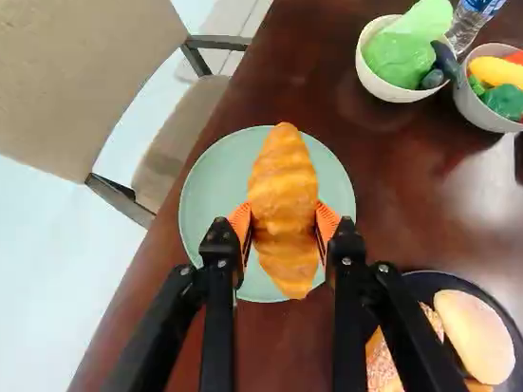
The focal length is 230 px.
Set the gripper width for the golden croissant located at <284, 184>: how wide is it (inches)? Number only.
1.9
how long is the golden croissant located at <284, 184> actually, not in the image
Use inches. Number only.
5.5
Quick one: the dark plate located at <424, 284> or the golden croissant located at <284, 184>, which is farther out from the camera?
dark plate
